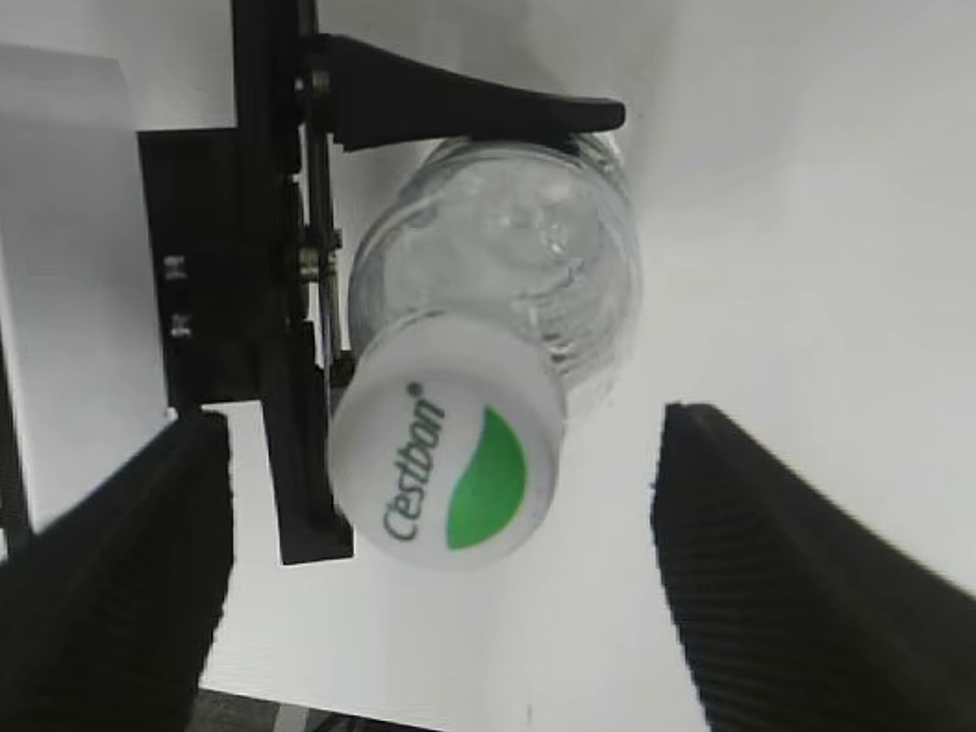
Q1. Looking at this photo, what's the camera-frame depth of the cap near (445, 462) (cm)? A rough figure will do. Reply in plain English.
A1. Around 12 centimetres.

